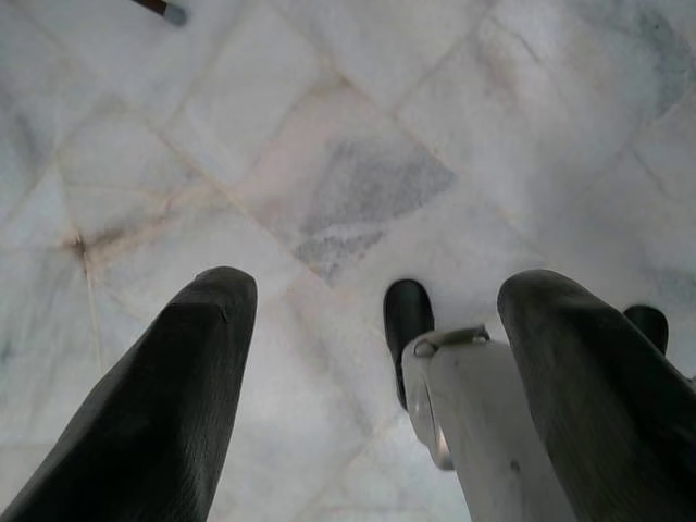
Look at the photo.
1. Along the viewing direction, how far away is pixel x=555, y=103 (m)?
0.607 m
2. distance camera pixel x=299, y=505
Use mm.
649 mm
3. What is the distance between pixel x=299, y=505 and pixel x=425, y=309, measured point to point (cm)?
34.7 cm
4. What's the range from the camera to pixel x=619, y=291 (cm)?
60.9 cm
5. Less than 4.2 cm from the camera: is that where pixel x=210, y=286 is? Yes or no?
No
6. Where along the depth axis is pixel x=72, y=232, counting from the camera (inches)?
25.8 in
